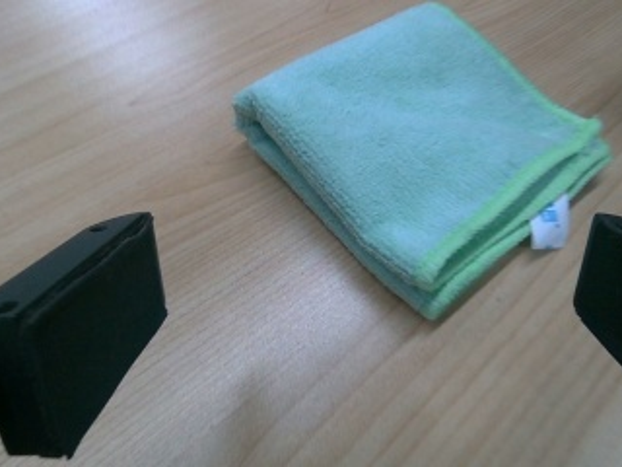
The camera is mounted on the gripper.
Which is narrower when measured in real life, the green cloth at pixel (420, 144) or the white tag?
the white tag
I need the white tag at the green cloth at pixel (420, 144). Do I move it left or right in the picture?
left
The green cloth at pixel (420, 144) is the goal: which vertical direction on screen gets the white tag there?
up
